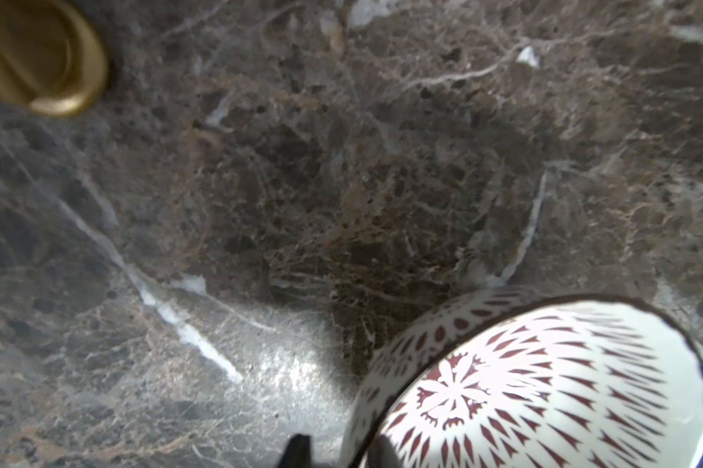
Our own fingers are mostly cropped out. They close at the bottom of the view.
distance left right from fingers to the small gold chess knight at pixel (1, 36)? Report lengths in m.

0.070 m left, approximately.

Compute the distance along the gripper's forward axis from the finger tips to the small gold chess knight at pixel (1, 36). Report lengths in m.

0.019 m in the pointing direction.

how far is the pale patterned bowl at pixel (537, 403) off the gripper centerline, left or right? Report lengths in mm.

Best guess: 76 mm right.

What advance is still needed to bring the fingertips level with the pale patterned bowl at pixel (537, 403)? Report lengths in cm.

The pale patterned bowl at pixel (537, 403): 2.7 cm.

